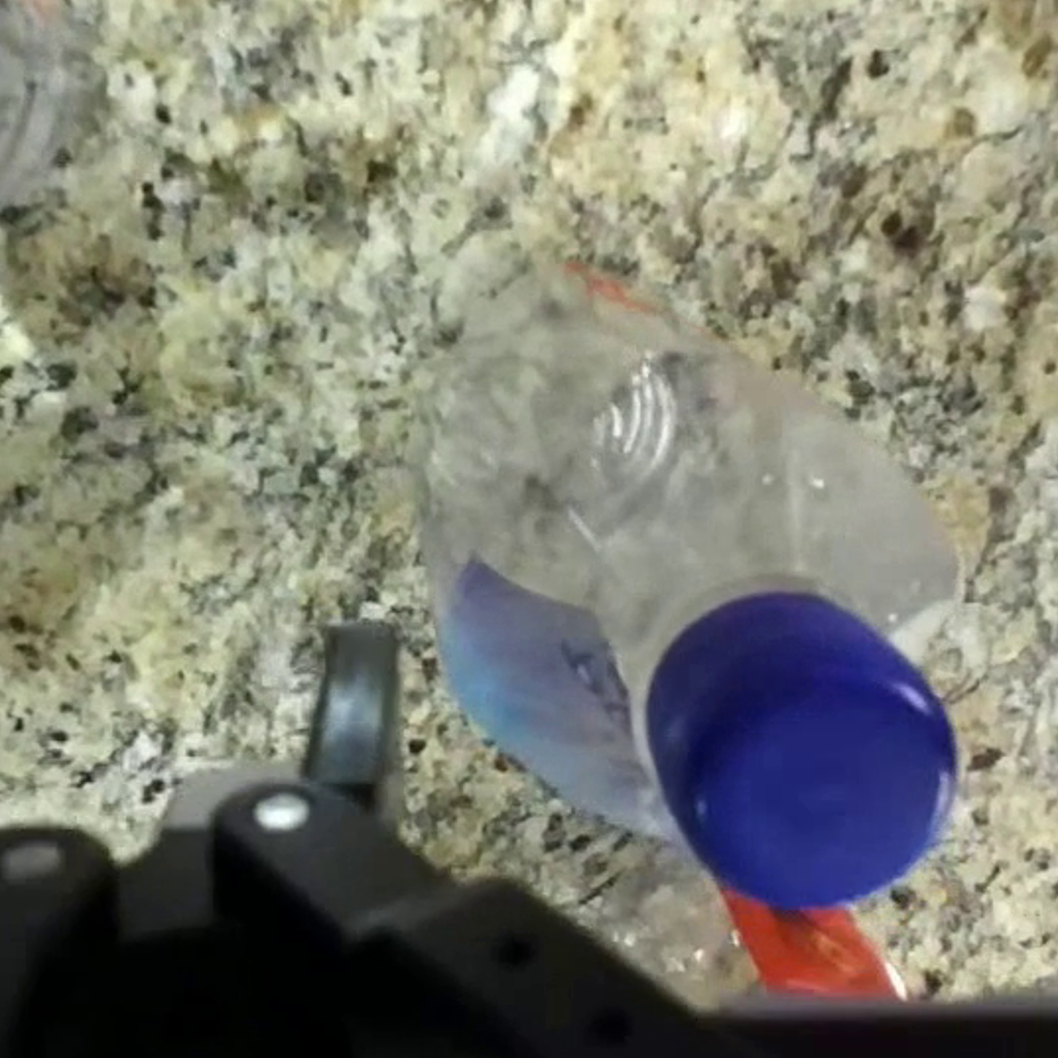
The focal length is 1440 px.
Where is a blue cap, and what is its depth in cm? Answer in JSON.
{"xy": [800, 731], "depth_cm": 14.6}
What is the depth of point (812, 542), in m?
0.181
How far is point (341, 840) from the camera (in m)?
0.114
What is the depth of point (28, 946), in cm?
9.8
